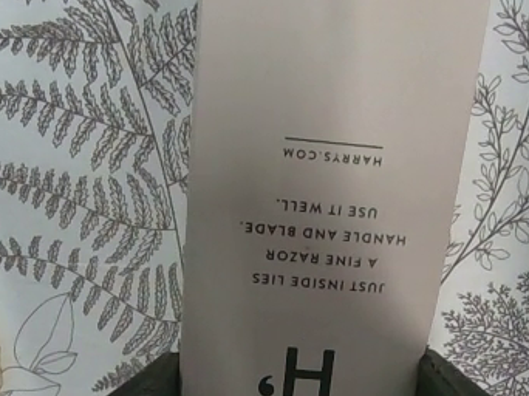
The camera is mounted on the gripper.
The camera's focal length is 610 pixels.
Input: Are my finger tips less than 6 cm off from the slim white cardboard box @ 344,19?
Output: No.
